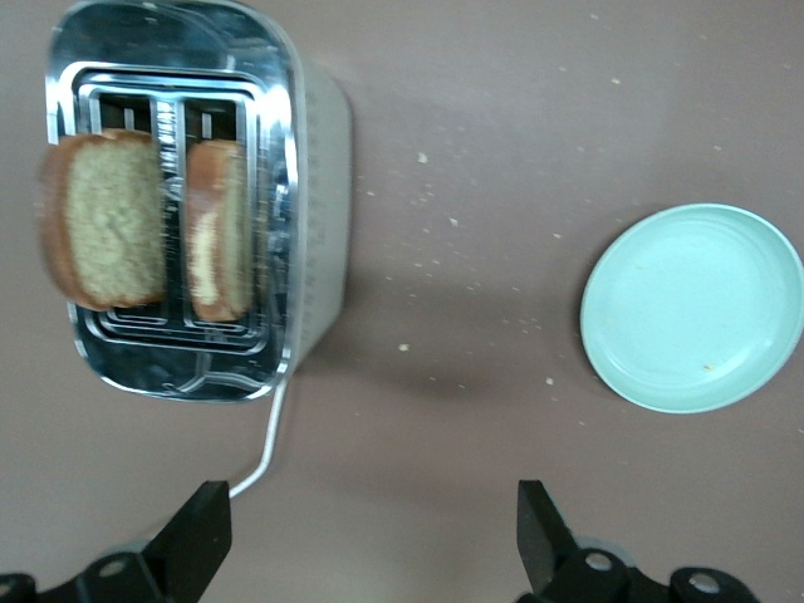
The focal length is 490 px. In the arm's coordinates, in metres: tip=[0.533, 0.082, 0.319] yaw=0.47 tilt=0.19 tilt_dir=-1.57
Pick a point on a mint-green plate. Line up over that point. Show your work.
Mint-green plate: pixel (694, 304)
Spot straight below the gripper: (424, 283)
Offset right in the picture ~ 0.257 m
Offset up in the picture ~ -0.020 m
Picture right, in the arm's axes = (cos(yaw), sin(yaw)) = (cos(0.47), sin(0.47)) = (0.892, 0.453)
Picture up, in the arm's axes = (-sin(yaw), cos(yaw)) = (-0.453, 0.892)
Move = offset right * picture right + offset up * picture up = 0.257 * (0.892, 0.453) + (-0.020) * (-0.453, 0.892) = (0.238, 0.099) m
New position = tip + move = (0.533, 0.082) + (0.238, 0.099) = (0.771, 0.181) m
Distance to move = sqrt(0.238**2 + 0.099**2) = 0.258 m
Lined up before moving (within 0.02 m)? 0.258 >= 0.02, so no
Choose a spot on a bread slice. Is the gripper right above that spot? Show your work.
Bread slice: pixel (102, 179)
Spot straight below the gripper: (424, 283)
Offset right in the picture ~ -0.170 m
Offset up in the picture ~ 0.104 m
Picture right, in the arm's axes = (cos(yaw), sin(yaw)) = (cos(0.47), sin(0.47)) = (0.892, 0.453)
Picture up, in the arm's axes = (-sin(yaw), cos(yaw)) = (-0.453, 0.892)
Move = offset right * picture right + offset up * picture up = -0.170 * (0.892, 0.453) + 0.104 * (-0.453, 0.892) = (-0.199, 0.016) m
New position = tip + move = (0.533, 0.082) + (-0.199, 0.016) = (0.334, 0.098) m
Distance to move = sqrt((-0.199)**2 + 0.016**2) = 0.200 m
Lined up (within 0.02 m)? 0.200 >= 0.02, so no
